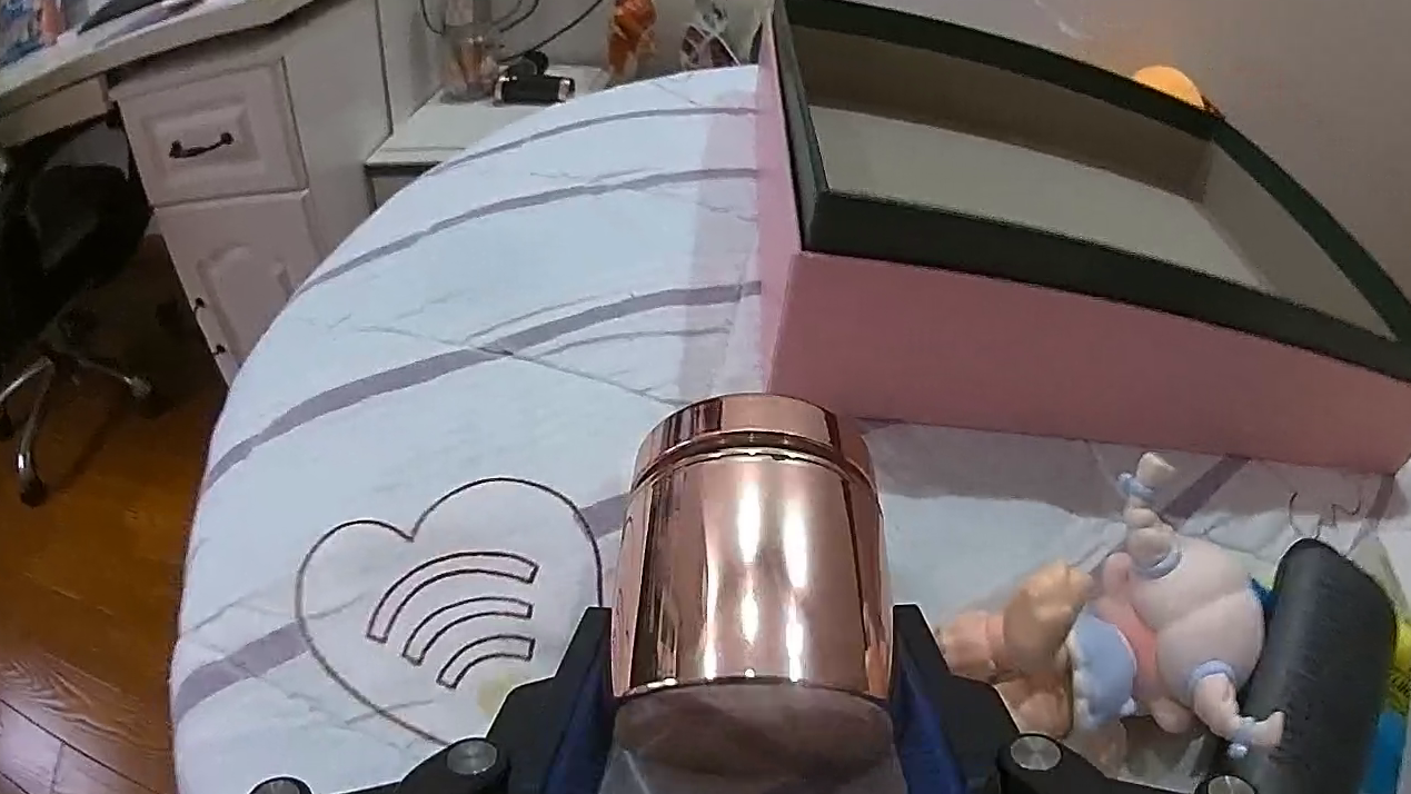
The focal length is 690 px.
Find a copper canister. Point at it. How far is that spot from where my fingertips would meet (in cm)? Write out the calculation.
Where the fingertips would meet: pixel (744, 626), depth ≈ 13.1 cm
Copper canister: pixel (752, 617), depth ≈ 8.8 cm
Ahead = object depth - fingertip depth = 8.8 - 13.1 = -4.3 cm
Right of the fingertips ≈ 0.1 cm
Down from the fingertips ≈ -1.3 cm
Total distance = √(ahead² + right² + down²) = √((-4.3)² + 0.1² + (-1.3)²) = 4.5 cm
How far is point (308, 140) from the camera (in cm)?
65.0
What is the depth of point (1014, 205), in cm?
27.1
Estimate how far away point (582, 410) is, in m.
0.159
